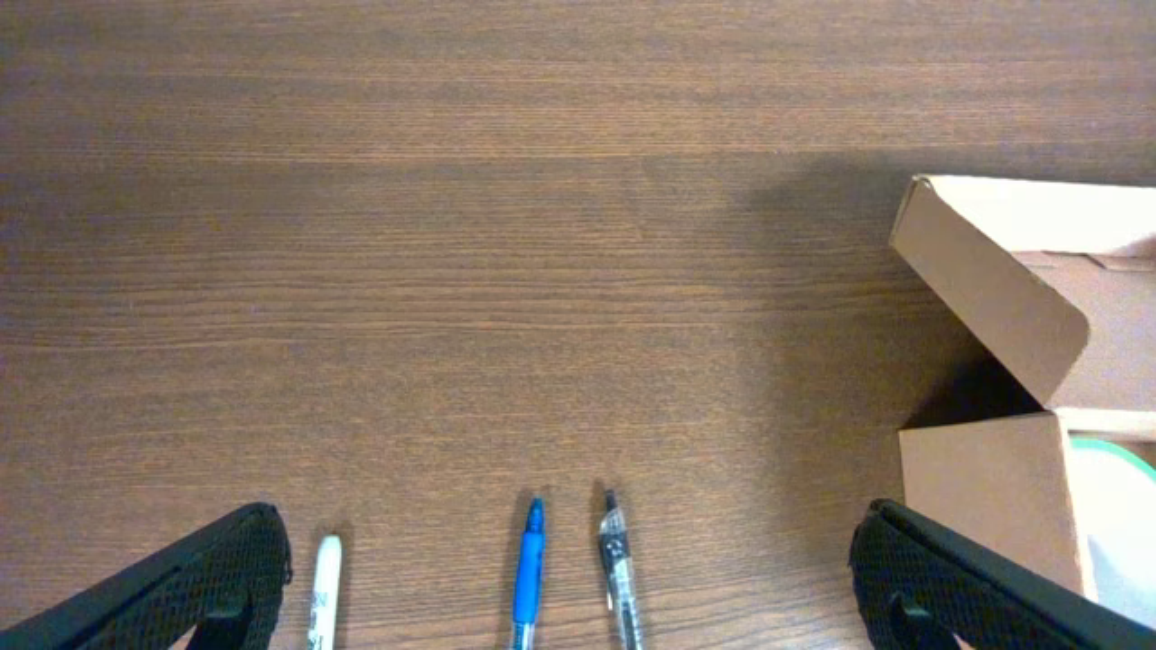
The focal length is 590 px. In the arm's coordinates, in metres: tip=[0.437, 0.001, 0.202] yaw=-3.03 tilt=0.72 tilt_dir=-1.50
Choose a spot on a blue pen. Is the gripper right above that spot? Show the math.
Blue pen: at (528, 584)
Where the gripper would land: (563, 500)
Error right in the image: about -0.016 m
Error up in the image: about -0.038 m
Image right, in the arm's axes = (cos(yaw), sin(yaw)) = (cos(-3.03), sin(-3.03)) = (-0.994, -0.111)
Image up, in the arm's axes = (-sin(yaw), cos(yaw)) = (0.111, -0.994)
Move = error right * image right + error up * image up = -0.016 * (-0.994, -0.111) + (-0.038) * (0.111, -0.994) = (0.012, 0.040) m
New position = tip + move = (0.437, 0.001) + (0.012, 0.040) = (0.449, 0.041) m
Distance to move = sqrt(0.012^2 + 0.040^2) = 0.042 m
Lined up (within 0.02 m)? 0.042 >= 0.02, so no
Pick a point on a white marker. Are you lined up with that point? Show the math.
White marker: at (322, 612)
Where the gripper would land: (563, 500)
Error right in the image: about -0.112 m
Error up in the image: about -0.052 m
Image right, in the arm's axes = (cos(yaw), sin(yaw)) = (cos(-3.03), sin(-3.03)) = (-0.994, -0.111)
Image up, in the arm's axes = (-sin(yaw), cos(yaw)) = (0.111, -0.994)
Move = error right * image right + error up * image up = -0.112 * (-0.994, -0.111) + (-0.052) * (0.111, -0.994) = (0.106, 0.064) m
New position = tip + move = (0.437, 0.001) + (0.106, 0.064) = (0.543, 0.065) m
Distance to move = sqrt(0.106^2 + 0.064^2) = 0.124 m
Lined up (within 0.02 m)? 0.124 >= 0.02, so no
